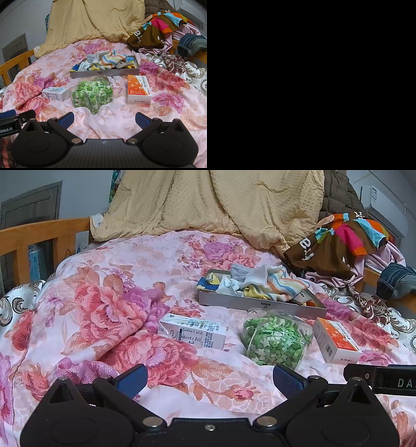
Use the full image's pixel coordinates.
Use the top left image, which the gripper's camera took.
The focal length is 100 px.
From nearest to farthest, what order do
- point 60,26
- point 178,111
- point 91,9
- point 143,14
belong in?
point 178,111 < point 143,14 < point 91,9 < point 60,26

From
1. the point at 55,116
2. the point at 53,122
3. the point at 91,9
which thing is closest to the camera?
the point at 53,122

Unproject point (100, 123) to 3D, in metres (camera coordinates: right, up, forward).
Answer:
(-0.012, -0.089, 0.243)

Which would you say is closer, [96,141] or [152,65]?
[96,141]

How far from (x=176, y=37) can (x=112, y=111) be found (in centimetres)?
63.8

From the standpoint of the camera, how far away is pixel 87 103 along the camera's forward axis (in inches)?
11.28

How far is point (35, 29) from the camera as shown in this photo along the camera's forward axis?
3.283ft

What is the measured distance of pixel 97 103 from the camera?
28.4 centimetres

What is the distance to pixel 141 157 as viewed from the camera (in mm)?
40

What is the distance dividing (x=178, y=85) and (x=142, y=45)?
426 millimetres

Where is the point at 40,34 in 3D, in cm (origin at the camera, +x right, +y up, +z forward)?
(-99.9, 87.0, 106.5)

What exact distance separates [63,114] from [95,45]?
67.7 centimetres

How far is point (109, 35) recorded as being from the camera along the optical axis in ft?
2.36

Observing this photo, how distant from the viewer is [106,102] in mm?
315

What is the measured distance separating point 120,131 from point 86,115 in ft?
0.37

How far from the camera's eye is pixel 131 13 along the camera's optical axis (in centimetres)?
66.5

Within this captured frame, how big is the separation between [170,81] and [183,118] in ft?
0.62

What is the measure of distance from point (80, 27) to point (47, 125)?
3.349 ft

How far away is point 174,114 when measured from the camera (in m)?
0.20

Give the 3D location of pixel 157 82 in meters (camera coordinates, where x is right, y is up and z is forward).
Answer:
(0.208, 0.029, 0.337)

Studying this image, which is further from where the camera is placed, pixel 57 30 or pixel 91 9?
pixel 57 30

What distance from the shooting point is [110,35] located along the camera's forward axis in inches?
28.02

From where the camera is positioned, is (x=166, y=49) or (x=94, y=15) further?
(x=94, y=15)
